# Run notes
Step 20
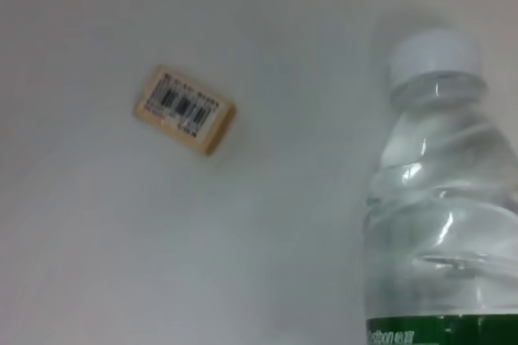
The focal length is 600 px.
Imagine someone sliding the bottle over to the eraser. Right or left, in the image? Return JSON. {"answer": "left"}
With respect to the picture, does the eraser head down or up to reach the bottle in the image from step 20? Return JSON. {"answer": "down"}
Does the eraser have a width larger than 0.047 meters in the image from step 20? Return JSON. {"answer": false}
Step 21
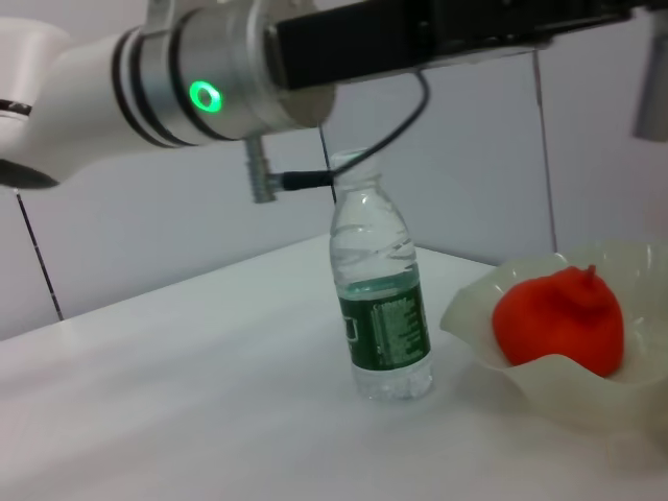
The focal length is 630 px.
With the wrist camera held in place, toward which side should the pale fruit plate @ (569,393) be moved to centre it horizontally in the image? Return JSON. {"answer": "left"}
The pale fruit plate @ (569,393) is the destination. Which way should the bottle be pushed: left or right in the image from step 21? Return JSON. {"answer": "right"}
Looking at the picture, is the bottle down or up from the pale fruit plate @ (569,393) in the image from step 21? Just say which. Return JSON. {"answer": "up"}
